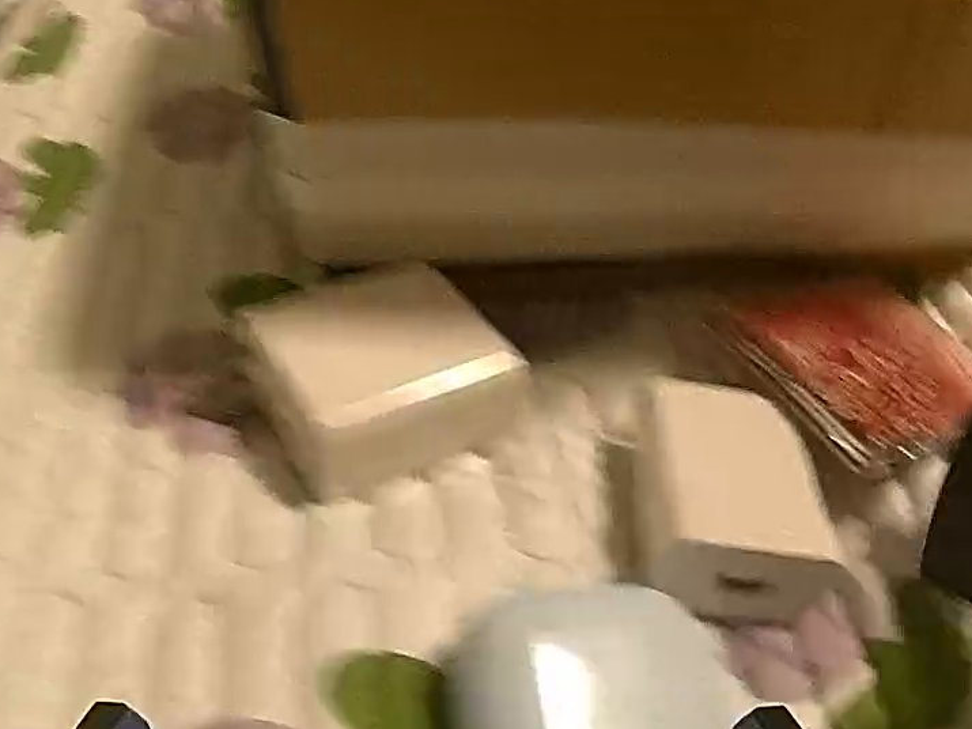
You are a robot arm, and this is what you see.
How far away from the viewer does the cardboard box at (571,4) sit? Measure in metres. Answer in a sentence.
The camera sees the cardboard box at (571,4) at a depth of 0.139 metres.
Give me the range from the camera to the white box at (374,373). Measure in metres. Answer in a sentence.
Measured from the camera, the white box at (374,373) is 0.179 metres away.
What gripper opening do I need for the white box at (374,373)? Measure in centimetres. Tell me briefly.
The white box at (374,373) is roughly 5.4 centimetres across.
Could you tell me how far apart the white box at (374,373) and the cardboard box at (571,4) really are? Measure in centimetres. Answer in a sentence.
Measured in 3D, the distance from the white box at (374,373) to the cardboard box at (571,4) is 8.8 centimetres.
